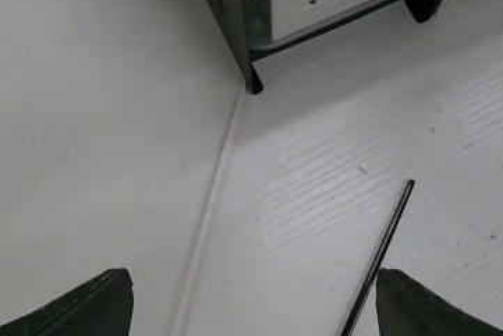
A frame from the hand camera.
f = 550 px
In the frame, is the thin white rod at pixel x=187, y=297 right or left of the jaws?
Left.
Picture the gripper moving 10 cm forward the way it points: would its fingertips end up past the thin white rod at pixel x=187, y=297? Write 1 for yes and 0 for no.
1
